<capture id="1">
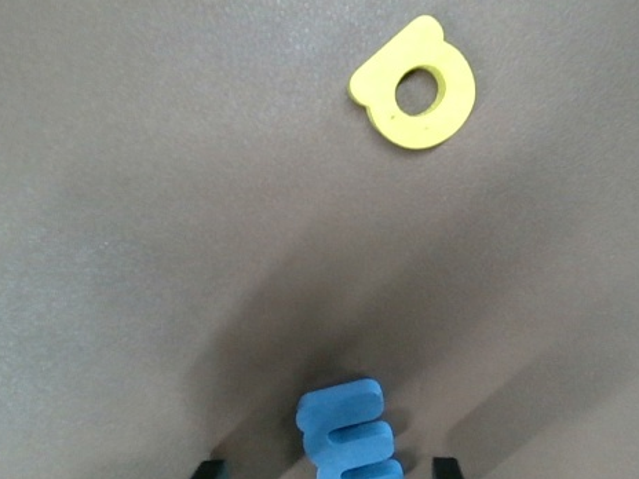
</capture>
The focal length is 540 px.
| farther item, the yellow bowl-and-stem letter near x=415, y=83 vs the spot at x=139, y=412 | The spot at x=139, y=412. |
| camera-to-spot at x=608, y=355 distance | 14.3 centimetres. |
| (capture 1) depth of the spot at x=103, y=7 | 12.5 centimetres. |
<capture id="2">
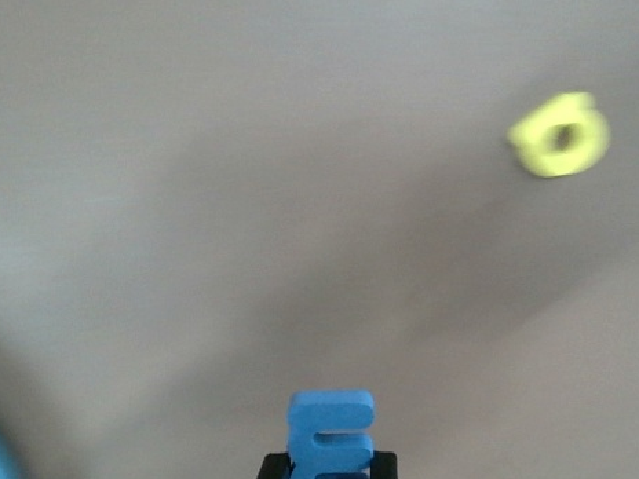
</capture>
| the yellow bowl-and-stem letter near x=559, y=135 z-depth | 18.4 centimetres. |
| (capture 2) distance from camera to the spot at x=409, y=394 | 22.2 centimetres. |
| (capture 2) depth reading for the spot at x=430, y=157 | 19.2 centimetres. |
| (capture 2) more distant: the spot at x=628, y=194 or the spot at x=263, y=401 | The spot at x=263, y=401. |
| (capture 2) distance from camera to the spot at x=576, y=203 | 19.3 centimetres. |
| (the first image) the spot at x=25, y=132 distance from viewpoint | 13.1 centimetres. |
